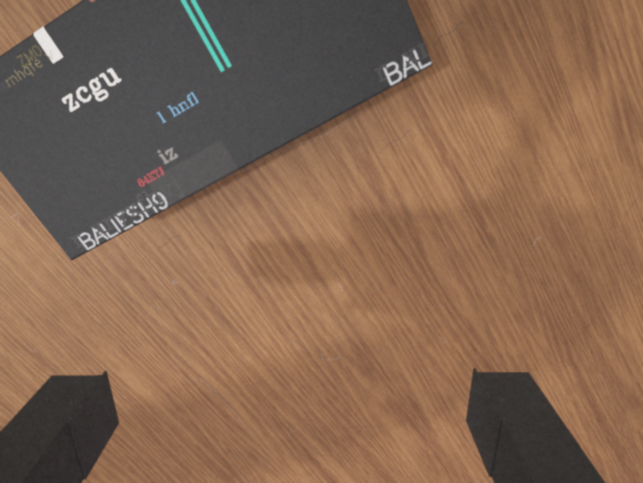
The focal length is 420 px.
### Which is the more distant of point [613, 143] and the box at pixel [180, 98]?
point [613, 143]

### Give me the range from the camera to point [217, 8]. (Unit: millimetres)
126 millimetres

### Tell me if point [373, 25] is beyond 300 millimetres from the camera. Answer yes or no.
no

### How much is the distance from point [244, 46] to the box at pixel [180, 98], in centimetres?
2.6 centimetres

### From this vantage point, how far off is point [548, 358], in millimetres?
230 millimetres

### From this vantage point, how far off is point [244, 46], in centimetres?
12.9 centimetres

